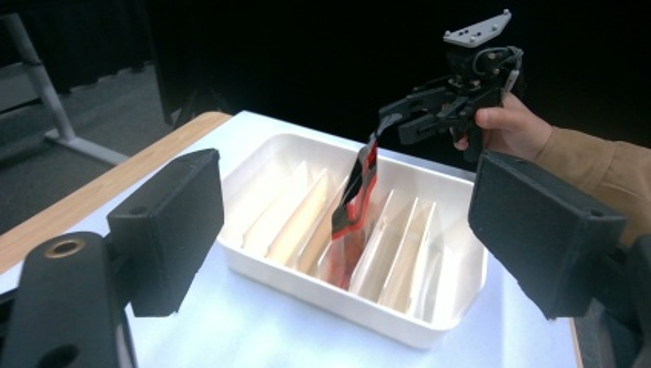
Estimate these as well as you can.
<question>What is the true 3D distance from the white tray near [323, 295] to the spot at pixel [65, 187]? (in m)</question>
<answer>1.47m</answer>
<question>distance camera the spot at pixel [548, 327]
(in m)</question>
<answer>0.31m</answer>
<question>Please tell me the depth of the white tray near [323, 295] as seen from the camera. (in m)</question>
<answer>0.28m</answer>
